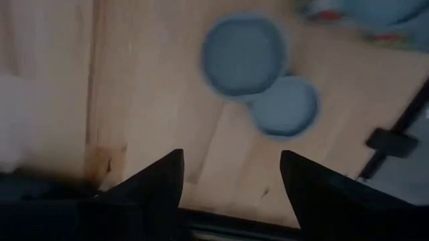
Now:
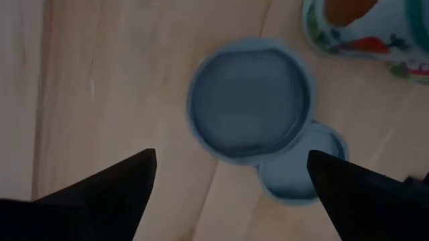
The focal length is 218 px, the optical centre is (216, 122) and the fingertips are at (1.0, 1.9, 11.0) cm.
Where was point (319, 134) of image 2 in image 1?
[298, 85]
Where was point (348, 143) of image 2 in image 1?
[325, 97]
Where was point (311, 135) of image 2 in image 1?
[290, 85]
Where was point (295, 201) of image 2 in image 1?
[279, 135]
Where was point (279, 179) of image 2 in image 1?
[267, 120]
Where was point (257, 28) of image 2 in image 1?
[254, 4]
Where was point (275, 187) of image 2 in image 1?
[264, 123]
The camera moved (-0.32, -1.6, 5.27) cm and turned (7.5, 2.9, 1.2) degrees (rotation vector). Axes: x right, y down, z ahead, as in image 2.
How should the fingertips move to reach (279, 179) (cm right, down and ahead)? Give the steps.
In image 1: (267, 120)
Lens distortion: small
With the camera's turn undone = (267, 120) rotated by (-7.5, -2.9, -1.2) degrees = (256, 148)
Parallax in y = 148 - 179 = -31 px
Pixels from centre = 148 - 122 = 26 px
Depth = (focal length * move down - pixels from centre * move ahead) / parallax = (218 * (-1.6) - 26 * 5.27) / (-31) = (-348.8 - 137.02) / (-31) = -485.82 / (-31) = 15.7 cm
Right of the camera = (x - centre x) * depth / focal length = (279 - 216) * 15.7 / 218 = 4.5 cm
Down from the camera = (y - centre y) * depth / focal length = (179 - 122) * 15.7 / 218 = 4.1 cm
From the fingertips = (right, down, depth) - fingertips = (4.5, 4.1, 15.7) - (1.0, 1.9, 11.0) = (3.5, 2.2, 4.7) cm
Would closing now pinch that exact spot? no
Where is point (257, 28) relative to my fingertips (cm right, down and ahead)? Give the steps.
In image 1: (254, 4)
Lens distortion: small, but the point shifts too little to triangulate reliably
Estimated depth ≈ 15.2 cm
Right of the camera = (x - centre x) * depth / focal length = (257 - 216) * 15.2 / 218 = 2.9 cm
Down from the camera = (y - centre y) * depth / focal length = (28 - 122) * 15.2 / 218 = -6.6 cm
From the fingertips = (right, down, depth) - fingertips = (2.9, -6.6, 15.2) - (1.0, 1.9, 11.0) = (1.9, -8.5, 4.2) cm
Would closing now pinch that exact spot? no
